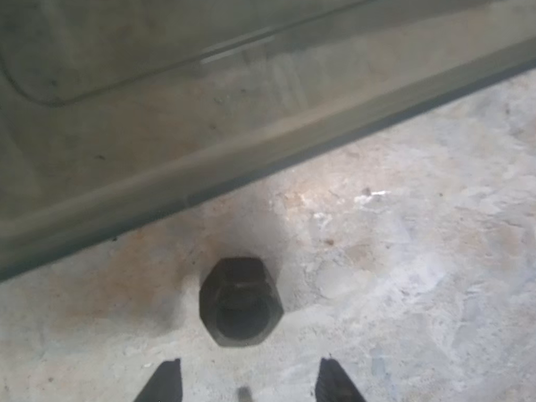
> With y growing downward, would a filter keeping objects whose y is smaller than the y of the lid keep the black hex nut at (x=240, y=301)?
no
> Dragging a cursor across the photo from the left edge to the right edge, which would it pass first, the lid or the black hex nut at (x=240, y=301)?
the lid
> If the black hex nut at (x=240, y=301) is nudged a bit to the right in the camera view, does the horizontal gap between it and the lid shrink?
no
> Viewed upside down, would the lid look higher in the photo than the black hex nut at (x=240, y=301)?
no
